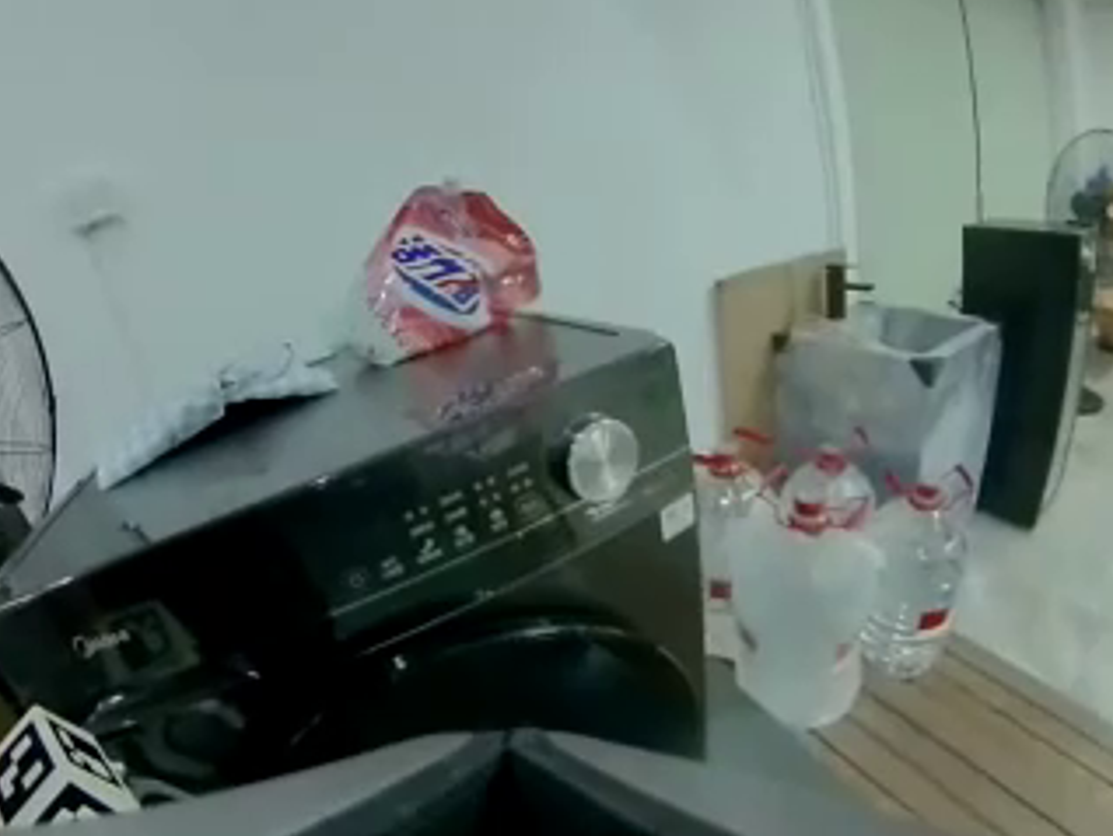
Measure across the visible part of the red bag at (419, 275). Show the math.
True size ≈ 21.4 cm
Endpoints: (360, 305), (517, 226)
Apparent size = √((517 − 360)² + (305 − 226)²) = 176 px
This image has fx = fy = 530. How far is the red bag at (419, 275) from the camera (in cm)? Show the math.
Depth = focal length × true size ÷ apparent size = 530 × 21.4 ÷ 176 = 64.4 cm
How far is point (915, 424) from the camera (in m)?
1.134
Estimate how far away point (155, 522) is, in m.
0.343
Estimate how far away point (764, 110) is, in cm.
127.0
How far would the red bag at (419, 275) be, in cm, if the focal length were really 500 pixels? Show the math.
Depth = focal length × true size ÷ apparent size = 500 × 21.4 ÷ 176 = 60.8 cm
